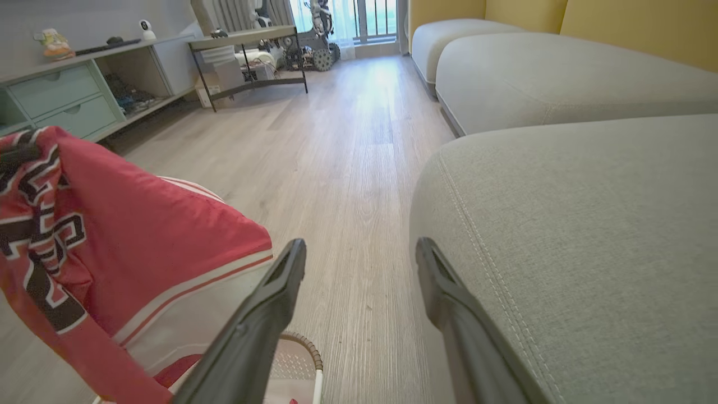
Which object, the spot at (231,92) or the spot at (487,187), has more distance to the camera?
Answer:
spot at (231,92)
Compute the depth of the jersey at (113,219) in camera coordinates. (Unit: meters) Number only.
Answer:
0.20
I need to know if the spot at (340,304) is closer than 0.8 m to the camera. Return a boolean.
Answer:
true
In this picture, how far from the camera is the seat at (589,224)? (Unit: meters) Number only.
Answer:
0.25
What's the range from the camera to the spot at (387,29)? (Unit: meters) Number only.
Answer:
3.42
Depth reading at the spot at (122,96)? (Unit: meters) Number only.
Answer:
1.73
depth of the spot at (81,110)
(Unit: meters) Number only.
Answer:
1.30
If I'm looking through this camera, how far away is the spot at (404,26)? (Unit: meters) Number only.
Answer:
3.13
